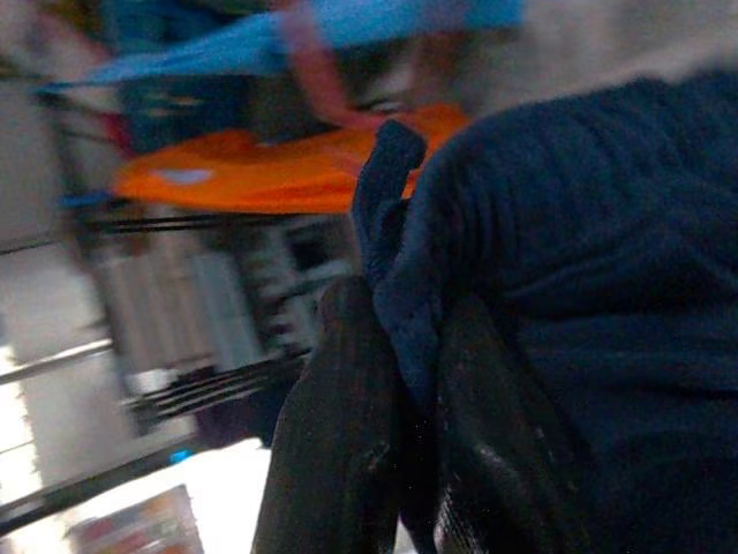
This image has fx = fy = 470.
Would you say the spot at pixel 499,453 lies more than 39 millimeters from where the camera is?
Yep

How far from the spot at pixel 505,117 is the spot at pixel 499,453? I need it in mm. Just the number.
68

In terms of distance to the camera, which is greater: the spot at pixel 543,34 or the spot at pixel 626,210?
spot at pixel 543,34

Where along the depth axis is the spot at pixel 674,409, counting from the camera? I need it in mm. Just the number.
87

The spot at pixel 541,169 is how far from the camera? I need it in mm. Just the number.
95

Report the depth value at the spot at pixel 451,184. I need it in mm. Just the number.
87

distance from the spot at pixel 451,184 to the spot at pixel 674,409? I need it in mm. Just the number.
60

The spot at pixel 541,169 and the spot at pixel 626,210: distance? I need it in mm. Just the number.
19

